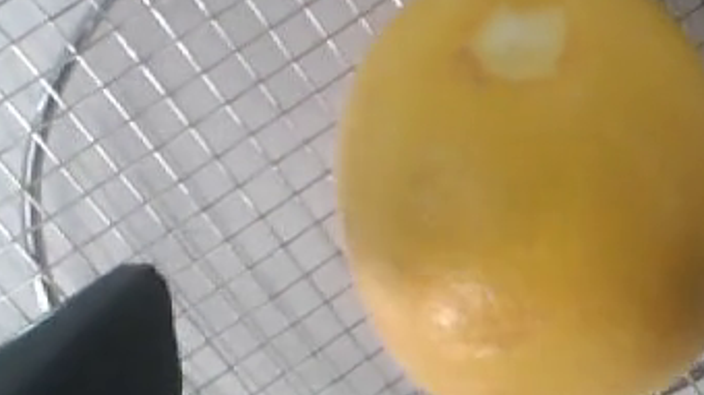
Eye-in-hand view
[request] Teleop question: on the wrist feed, do I drive up or down to aim at the lemon at pixel 541,203?
[reply] up
